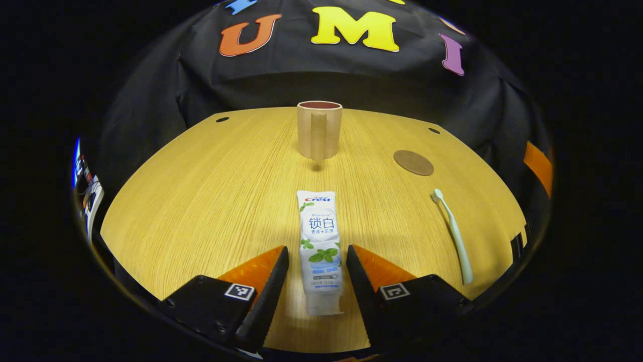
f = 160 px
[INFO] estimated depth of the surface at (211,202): 191 mm.
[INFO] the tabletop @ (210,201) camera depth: 192 mm.
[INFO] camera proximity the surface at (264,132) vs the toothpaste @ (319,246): The toothpaste @ (319,246).
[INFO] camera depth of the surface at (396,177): 249 mm.
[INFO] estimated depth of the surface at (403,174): 259 mm.
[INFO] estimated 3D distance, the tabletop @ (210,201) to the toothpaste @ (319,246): 169 mm.
